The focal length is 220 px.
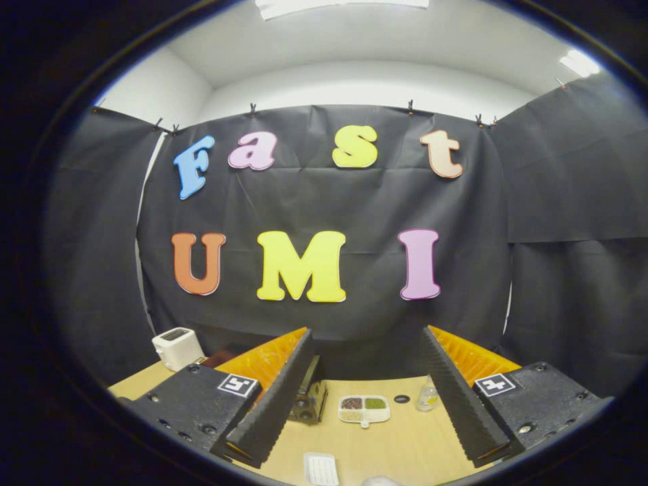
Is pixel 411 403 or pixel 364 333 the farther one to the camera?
pixel 364 333

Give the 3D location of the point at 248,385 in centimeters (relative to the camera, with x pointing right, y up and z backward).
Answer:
(-3.7, -6.8, -6.9)

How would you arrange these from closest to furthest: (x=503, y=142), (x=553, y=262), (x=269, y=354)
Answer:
(x=269, y=354) → (x=553, y=262) → (x=503, y=142)

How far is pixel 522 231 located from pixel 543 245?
130 millimetres

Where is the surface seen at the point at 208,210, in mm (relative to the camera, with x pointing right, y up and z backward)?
(-540, 168, -882)

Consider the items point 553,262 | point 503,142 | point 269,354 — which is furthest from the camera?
point 503,142

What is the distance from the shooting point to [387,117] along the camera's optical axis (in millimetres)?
828

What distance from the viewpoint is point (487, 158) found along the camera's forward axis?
730 mm

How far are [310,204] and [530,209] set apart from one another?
2.982 feet

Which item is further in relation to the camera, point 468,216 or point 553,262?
point 468,216

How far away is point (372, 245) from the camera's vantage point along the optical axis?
2.637 feet

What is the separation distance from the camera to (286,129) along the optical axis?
34.46 inches

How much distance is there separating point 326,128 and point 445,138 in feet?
1.797

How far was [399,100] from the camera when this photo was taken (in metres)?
0.823

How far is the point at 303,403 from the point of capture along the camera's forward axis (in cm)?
37.5

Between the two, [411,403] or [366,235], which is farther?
[366,235]

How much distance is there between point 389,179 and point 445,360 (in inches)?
33.02

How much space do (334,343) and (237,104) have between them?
4.915ft

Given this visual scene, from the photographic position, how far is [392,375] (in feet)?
2.382

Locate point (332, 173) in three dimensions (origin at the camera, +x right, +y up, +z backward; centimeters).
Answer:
(2.5, 32.1, -84.5)

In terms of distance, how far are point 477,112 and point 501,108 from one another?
23.9cm

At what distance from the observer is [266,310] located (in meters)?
0.817

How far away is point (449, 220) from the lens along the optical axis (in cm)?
74.0
